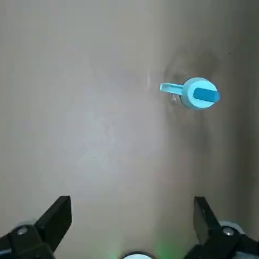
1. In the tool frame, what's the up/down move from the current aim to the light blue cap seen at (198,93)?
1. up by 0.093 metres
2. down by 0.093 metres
1
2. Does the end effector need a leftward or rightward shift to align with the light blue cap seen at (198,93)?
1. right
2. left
1
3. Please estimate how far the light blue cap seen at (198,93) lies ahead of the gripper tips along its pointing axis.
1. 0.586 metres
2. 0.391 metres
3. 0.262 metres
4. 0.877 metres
3
